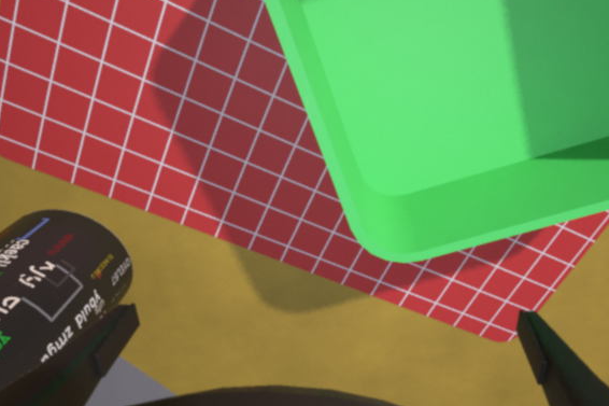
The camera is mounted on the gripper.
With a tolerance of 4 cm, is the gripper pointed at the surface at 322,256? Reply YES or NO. NO
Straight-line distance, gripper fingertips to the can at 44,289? 17.1 cm
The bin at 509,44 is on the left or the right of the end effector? right
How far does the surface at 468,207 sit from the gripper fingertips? 12.9 cm
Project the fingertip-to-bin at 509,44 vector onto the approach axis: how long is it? 14.3 cm
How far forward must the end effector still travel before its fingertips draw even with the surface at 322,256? 14.3 cm
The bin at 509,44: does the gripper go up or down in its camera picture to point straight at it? up
